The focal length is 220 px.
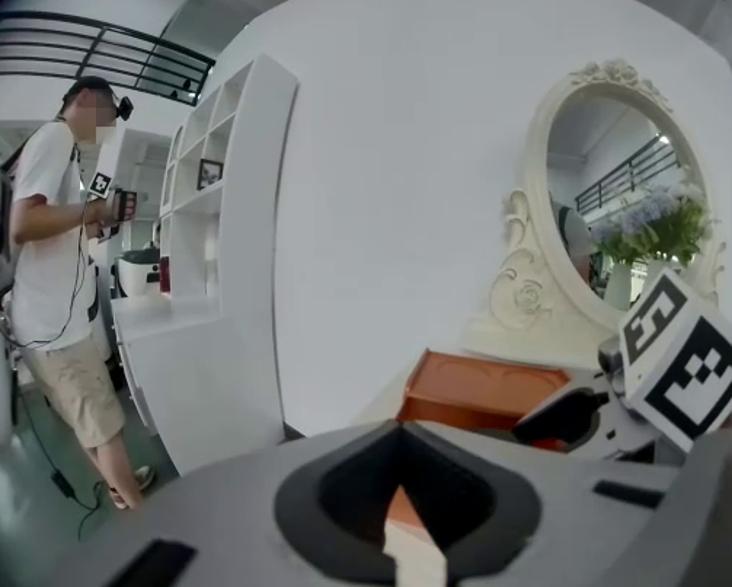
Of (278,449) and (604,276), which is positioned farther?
(604,276)

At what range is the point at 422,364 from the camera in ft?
1.01

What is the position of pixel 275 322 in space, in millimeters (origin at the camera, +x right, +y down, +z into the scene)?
(-421, 130, 1002)

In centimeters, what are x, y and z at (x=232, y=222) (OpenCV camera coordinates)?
(-51.3, -27.4, 78.4)

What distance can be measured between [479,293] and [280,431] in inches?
47.47

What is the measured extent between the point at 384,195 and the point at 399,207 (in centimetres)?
6.7

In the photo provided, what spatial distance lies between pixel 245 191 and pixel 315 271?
435mm

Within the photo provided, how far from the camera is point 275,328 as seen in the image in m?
1.01

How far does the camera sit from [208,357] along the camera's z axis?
2.422ft

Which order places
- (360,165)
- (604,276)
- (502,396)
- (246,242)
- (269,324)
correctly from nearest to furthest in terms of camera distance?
(502,396)
(604,276)
(360,165)
(246,242)
(269,324)

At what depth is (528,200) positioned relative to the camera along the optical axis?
0.37m

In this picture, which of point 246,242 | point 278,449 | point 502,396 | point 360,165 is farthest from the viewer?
point 246,242

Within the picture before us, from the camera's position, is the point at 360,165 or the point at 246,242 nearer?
the point at 360,165

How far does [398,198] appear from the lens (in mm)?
634

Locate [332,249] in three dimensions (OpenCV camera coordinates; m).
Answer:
(-0.119, -0.155, 0.782)

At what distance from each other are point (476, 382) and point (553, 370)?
0.515 ft

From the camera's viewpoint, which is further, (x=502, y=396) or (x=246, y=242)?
(x=246, y=242)

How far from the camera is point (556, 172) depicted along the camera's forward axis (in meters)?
0.36

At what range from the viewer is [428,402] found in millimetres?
232

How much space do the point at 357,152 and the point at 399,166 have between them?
18.6cm

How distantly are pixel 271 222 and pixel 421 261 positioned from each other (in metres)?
0.70

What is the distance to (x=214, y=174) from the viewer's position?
2.551ft

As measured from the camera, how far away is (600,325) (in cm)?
31.0
